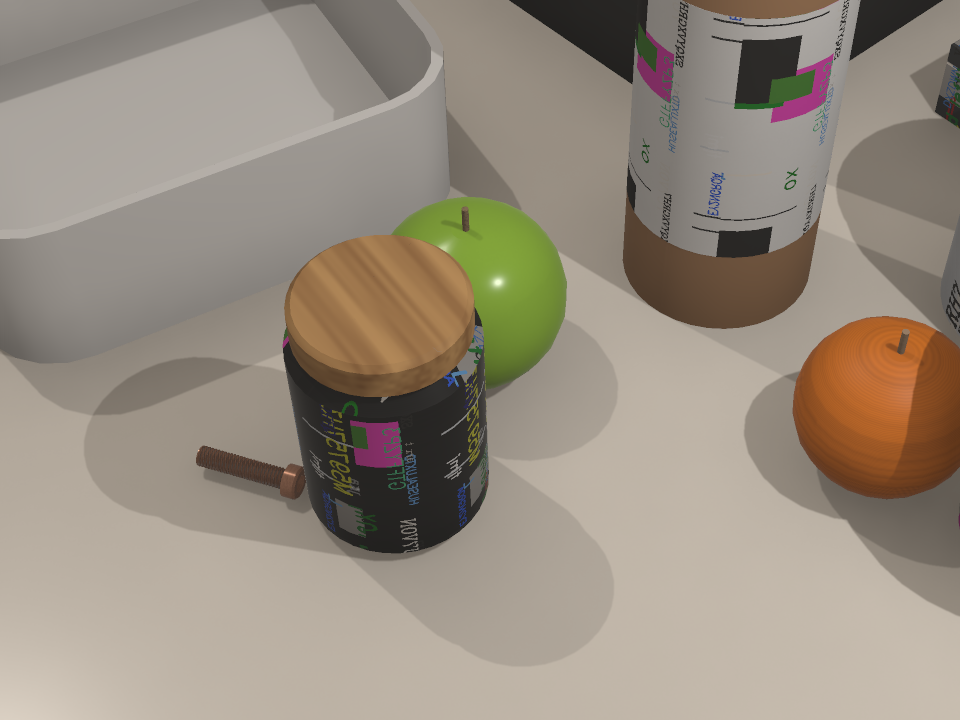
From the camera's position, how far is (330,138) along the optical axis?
615 mm

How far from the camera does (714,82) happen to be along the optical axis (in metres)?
0.544

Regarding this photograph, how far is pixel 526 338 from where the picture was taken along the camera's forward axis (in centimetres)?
57.9

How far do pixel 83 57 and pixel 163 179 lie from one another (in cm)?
9.7

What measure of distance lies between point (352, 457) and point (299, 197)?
14.5 cm

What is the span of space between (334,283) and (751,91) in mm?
155

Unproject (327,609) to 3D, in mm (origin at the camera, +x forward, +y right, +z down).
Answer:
(555, -52, 86)

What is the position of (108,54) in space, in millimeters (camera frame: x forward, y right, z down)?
(751, -173, -142)

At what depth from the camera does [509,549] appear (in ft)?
1.867

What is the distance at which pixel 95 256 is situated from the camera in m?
0.599

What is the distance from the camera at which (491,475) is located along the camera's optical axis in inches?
23.25

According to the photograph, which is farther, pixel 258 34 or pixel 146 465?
pixel 258 34

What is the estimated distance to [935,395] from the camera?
1.767 ft

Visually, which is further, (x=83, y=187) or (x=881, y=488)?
(x=83, y=187)

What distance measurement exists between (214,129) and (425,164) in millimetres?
116

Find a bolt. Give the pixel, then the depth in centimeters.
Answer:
(254, 471), 58.3 centimeters

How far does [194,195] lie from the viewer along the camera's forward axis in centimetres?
60.2

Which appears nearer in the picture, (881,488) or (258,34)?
(881,488)
